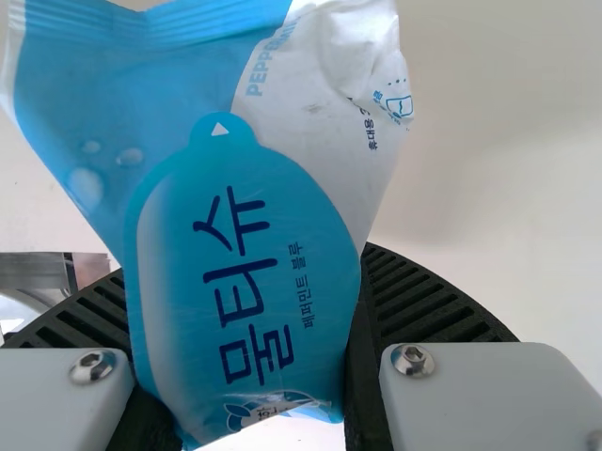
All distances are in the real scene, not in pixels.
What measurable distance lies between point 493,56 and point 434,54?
27mm

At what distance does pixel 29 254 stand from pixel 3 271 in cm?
1.9

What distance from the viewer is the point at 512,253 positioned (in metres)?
0.187

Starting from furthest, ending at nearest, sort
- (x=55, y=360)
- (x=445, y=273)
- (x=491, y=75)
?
(x=445, y=273)
(x=491, y=75)
(x=55, y=360)

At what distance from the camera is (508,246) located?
0.187 metres

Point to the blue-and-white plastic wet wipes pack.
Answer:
[236,216]

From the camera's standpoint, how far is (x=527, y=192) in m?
0.180

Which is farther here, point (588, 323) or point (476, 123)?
point (588, 323)

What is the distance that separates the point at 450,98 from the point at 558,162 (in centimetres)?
6.2

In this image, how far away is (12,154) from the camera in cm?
18.6

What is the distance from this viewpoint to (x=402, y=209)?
7.25 inches

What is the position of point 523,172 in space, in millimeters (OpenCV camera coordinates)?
(108, -26, 178)

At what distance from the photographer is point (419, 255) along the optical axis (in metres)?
0.189

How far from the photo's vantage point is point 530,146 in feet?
0.575

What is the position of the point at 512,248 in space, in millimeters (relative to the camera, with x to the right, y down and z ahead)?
(107, 12, 187)

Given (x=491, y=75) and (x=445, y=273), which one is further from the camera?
(x=445, y=273)

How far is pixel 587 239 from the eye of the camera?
0.184m
